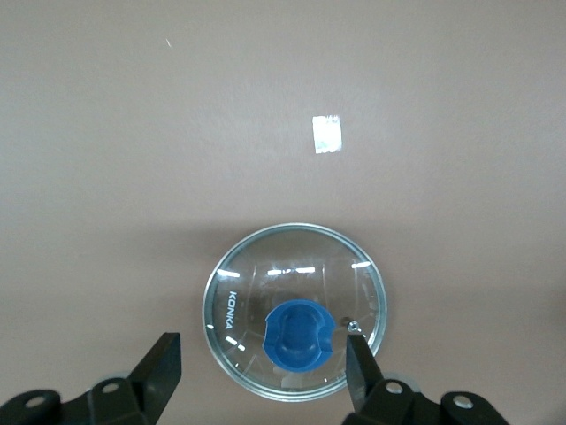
Camera distance of the spot at pixel (328, 24), in centimetres?
Roughly 29.8 centimetres
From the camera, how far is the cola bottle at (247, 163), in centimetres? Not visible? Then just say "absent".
absent
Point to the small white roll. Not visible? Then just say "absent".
absent
Determine whether the spot at pixel (504, 119) is positioned at a distance of less than 16 centimetres from the camera.
No
